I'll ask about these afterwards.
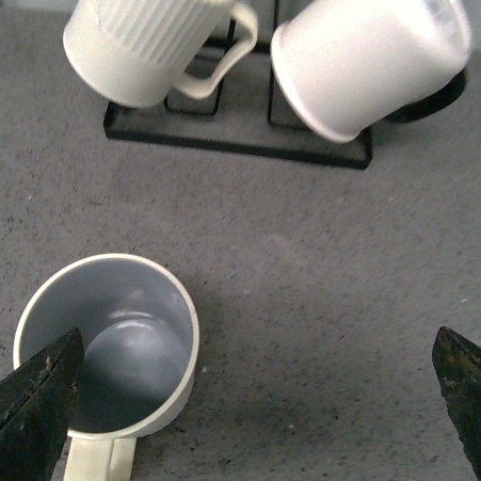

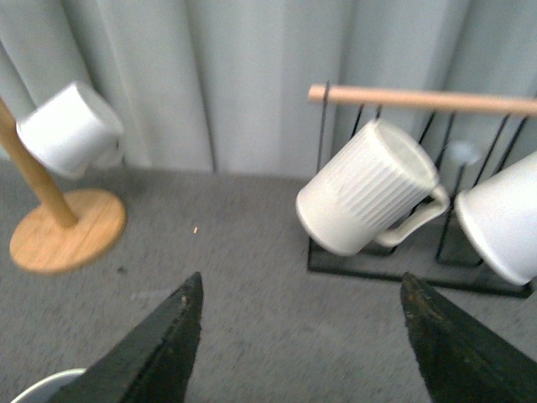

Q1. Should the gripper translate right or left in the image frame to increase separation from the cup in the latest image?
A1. left

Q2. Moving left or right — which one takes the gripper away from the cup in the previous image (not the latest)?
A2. right

